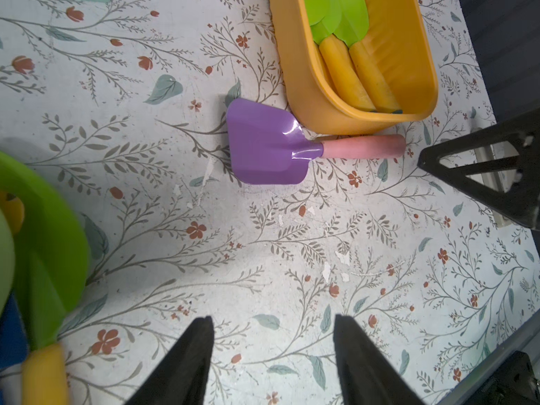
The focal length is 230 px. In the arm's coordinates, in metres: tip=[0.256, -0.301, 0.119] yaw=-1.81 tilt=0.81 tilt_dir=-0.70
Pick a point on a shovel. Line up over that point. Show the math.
Shovel: at (265, 142)
Going straight down, the gripper lands at: (215, 293)
Error right in the image ≈ 0.039 m
Error up in the image ≈ 0.125 m
Image right, in the arm's axes = (cos(yaw), sin(yaw)) = (cos(-1.81), sin(-1.81)) = (-0.237, -0.972)
Image up, in the arm's axes = (-sin(yaw), cos(yaw)) = (0.972, -0.237)
Move = error right · image right + error up · image up = 0.039 · (-0.237, -0.972) + 0.125 · (0.972, -0.237) = (0.112, -0.068) m
New position = tip + move = (0.256, -0.301) + (0.112, -0.068) = (0.368, -0.369) m
Distance to move = √(0.112² + (-0.068)²) = 0.131 m
Lined up before the move (within 0.02 m)? 0.131 ≥ 0.02, so no
